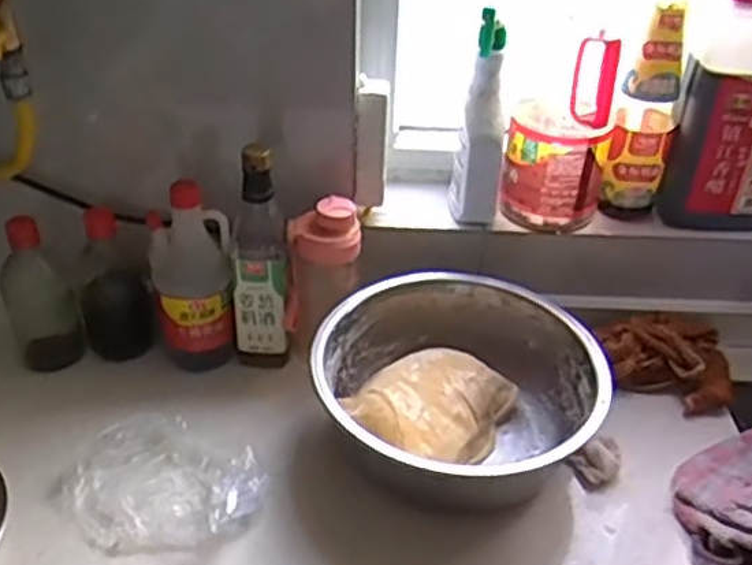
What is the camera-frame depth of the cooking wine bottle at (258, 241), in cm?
92.3
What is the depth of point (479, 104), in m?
0.902
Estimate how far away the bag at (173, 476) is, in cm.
81.9
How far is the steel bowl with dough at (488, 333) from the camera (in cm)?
88.3
